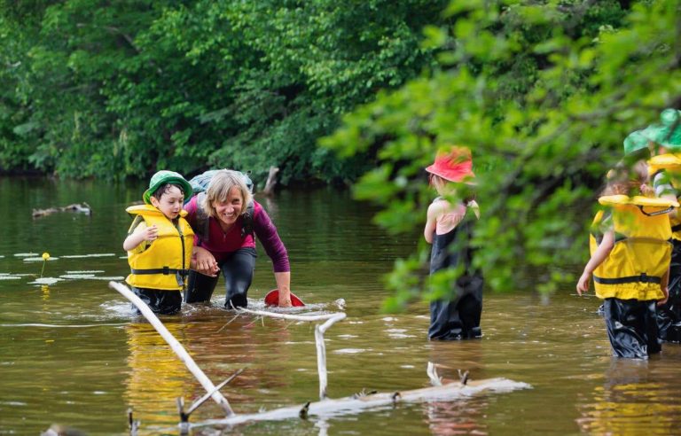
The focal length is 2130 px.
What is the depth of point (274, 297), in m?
19.654
